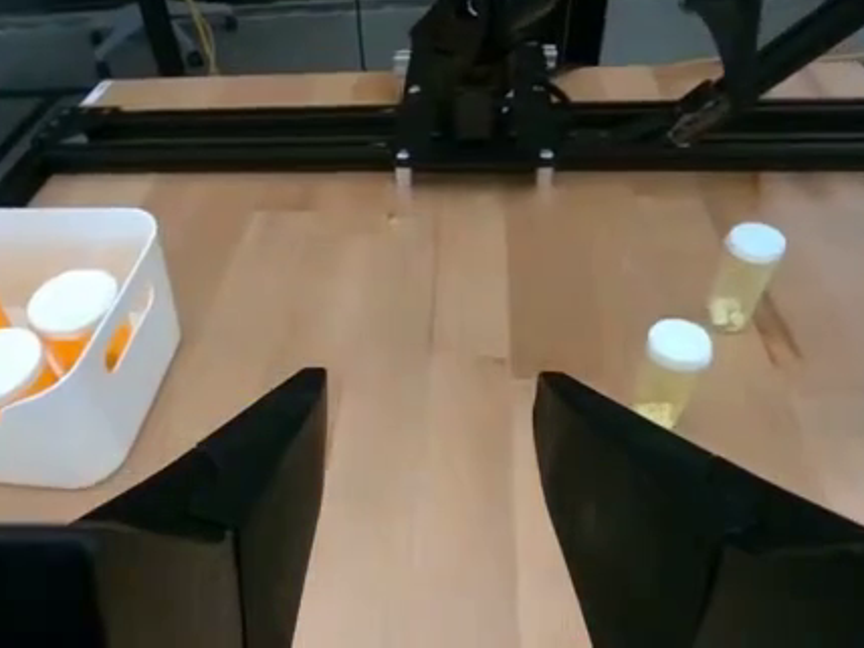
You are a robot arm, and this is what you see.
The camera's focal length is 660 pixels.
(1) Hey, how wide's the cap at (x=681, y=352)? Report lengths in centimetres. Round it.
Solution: about 3 centimetres
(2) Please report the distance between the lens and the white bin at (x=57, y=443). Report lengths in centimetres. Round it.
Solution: about 30 centimetres
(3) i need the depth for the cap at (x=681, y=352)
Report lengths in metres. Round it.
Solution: about 0.29 metres
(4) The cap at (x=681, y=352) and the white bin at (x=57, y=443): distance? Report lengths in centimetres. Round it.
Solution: about 29 centimetres
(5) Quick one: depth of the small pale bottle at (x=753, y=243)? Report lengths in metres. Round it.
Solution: about 0.34 metres
